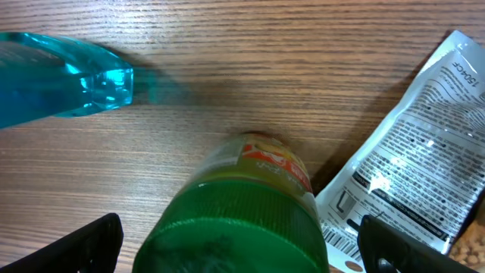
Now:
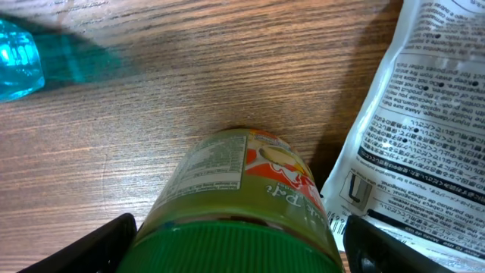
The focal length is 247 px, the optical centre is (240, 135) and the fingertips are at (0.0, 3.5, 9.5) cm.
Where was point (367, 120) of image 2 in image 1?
[366, 152]
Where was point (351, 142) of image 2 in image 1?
[349, 166]
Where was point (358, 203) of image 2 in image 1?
[341, 213]
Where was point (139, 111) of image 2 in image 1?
[193, 131]
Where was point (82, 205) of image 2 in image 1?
[126, 197]
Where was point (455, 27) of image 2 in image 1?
[441, 106]
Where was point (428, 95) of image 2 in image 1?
[412, 145]
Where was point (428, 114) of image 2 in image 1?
[409, 158]
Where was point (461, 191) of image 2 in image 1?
[417, 218]
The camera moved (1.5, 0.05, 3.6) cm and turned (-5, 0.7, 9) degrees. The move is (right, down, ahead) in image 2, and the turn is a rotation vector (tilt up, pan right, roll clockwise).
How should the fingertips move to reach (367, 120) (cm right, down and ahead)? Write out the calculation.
Same point in image 1: (366, 152)
Lens distortion: small
Corrected for the turn = (366, 152) rotated by (5, -0.7, -9) degrees = (362, 111)
Disparity in y = 111 - 120 = -9 px, too small to triangulate
Depth by eye ≈ 9.4 cm
Right of the camera = (x - centre x) × depth / focal length = (367 - 240) × 9.4 / 247 = 4.8 cm
Down from the camera = (y - centre y) × depth / focal length = (120 - 135) × 9.4 / 247 = -0.6 cm
Offset = (right, down, depth) - fingertips = (4.8, -0.6, 9.4) - (0.0, 3.5, 9.5) = (4.8, -4.1, -0.1) cm
If I closed now, would that point be between the fingertips? no
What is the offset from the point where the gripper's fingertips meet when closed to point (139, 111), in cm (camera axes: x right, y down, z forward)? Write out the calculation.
Same point in image 1: (193, 131)
Lens distortion: small
Corrected for the turn = (193, 131) rotated by (5, -0.7, -9) degrees = (188, 117)
Disparity in x = 188 - 139 = 49 px
Pixels from centre = 188 - 240 = -52 px
Depth = (focal length × move right - pixels from centre × move ahead) / disparity = (247 × 1.5 - (-52) × 3.6) / 49 = (370.5 - (-187.2)) / 49 = 557.7 / 49 = 11.4 cm
Right of the camera = (x - centre x) × depth / focal length = (139 - 240) × 11.4 / 247 = -4.7 cm
Down from the camera = (y - centre y) × depth / focal length = (111 - 135) × 11.4 / 247 = -1.1 cm
Offset = (right, down, depth) - fingertips = (-4.7, -1.1, 11.4) - (0.0, 3.5, 9.5) = (-4.7, -4.6, 1.9) cm
If I closed now, would that point be between the fingertips? no
